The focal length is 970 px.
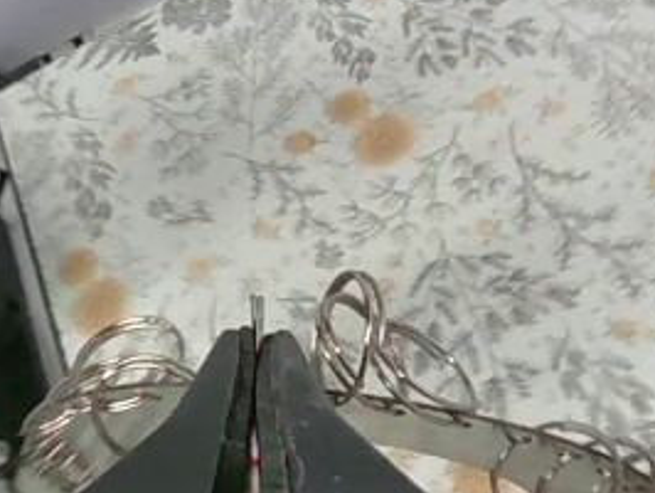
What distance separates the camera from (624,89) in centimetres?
56.5

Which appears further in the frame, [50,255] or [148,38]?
[148,38]

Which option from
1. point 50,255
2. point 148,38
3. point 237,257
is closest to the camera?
point 237,257

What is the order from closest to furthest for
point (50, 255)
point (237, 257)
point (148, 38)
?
point (237, 257), point (50, 255), point (148, 38)

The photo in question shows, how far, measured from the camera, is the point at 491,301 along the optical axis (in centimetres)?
51.3

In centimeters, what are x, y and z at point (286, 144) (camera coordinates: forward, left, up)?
(62.0, 2.7, 6.6)

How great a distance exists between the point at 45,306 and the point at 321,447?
1.756ft

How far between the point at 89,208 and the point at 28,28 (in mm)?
246

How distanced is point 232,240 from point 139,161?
10.9cm

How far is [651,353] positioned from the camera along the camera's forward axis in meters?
0.472

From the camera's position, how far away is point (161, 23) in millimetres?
731

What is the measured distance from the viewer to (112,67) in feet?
2.363

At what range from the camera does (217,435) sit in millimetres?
101

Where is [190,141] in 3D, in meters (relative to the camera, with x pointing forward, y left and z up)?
(0.648, 0.093, 0.071)

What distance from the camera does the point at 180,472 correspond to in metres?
0.091

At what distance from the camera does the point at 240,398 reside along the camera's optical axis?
114 mm

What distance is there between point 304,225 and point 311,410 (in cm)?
47.0

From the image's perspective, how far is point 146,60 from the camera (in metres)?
0.712

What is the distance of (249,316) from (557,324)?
0.559 ft

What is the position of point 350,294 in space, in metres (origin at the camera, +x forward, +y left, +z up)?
(0.536, -0.012, -0.026)

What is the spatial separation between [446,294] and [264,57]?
0.800 ft
